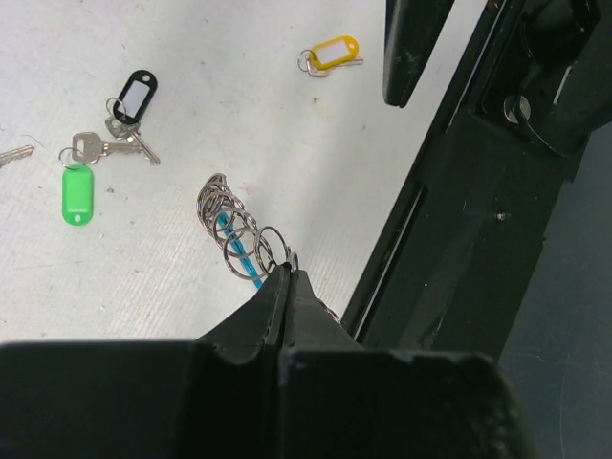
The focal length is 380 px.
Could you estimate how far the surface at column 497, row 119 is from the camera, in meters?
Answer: 0.360 meters.
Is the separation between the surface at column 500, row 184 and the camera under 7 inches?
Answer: No.
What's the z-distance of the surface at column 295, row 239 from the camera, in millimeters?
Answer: 328 millimeters.
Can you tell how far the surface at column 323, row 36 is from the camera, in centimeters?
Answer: 33.9 centimeters.
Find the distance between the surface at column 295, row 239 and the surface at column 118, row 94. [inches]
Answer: 7.4 inches.
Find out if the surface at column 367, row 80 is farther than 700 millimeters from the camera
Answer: No.
